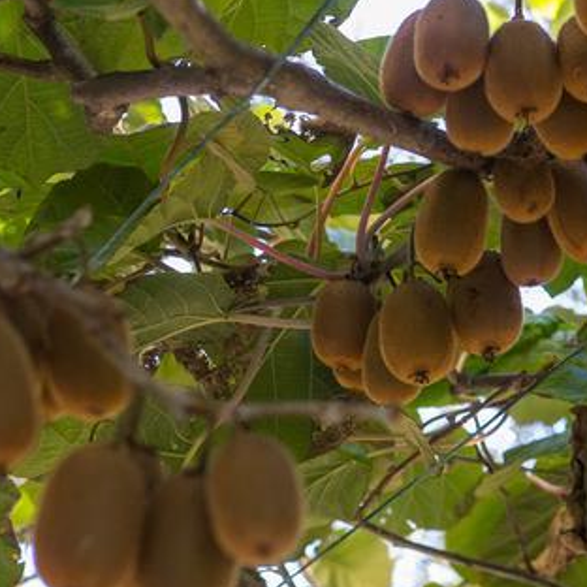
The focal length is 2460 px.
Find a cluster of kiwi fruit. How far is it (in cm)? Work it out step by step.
Location: (166, 527)
Edges: (34, 548), (301, 505)
Span in pixels = √((301 - 34)² + (548 - 505)²) = 270 px
Actual span ≈ 10.2 cm
Depth = focal length · actual span / span in pixels = 2460 · 10.2 / 270 = 92.9 cm
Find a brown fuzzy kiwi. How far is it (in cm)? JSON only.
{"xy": [91, 523], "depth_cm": 92.2}
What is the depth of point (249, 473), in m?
0.929
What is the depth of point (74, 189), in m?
1.468
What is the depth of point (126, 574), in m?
0.926
